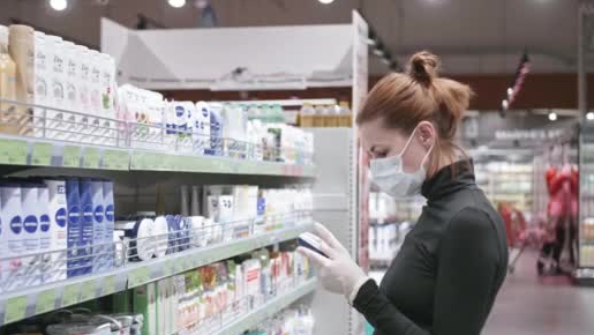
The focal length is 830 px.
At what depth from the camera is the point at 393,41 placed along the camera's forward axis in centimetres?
1835

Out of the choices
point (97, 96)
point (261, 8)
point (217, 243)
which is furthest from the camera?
point (261, 8)

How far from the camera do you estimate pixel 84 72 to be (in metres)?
2.48

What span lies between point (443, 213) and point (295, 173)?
2.83 metres

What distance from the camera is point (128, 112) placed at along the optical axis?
288cm

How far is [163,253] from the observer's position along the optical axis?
2.91m

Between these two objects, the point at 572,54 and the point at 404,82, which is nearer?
the point at 404,82

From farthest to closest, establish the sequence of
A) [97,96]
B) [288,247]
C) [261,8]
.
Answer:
[261,8]
[288,247]
[97,96]

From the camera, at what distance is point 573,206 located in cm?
1418

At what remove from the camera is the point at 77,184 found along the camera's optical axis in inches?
92.7

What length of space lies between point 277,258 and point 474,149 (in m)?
18.8

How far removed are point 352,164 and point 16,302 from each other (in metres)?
4.16

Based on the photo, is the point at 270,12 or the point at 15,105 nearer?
the point at 15,105

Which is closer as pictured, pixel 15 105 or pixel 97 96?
pixel 15 105

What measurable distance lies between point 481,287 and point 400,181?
0.47 metres

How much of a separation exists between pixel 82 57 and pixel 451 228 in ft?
3.91

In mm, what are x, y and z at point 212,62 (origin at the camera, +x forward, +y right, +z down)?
(9398, -947, -1174)

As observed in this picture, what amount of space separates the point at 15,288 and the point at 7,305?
0.42ft

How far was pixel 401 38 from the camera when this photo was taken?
18.3m

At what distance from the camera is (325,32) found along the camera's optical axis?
902 cm

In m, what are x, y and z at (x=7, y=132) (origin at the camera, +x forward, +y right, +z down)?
(2.02, -0.70, -0.08)

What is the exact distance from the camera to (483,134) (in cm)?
2268

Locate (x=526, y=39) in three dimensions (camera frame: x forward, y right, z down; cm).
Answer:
(1850, 510, -283)
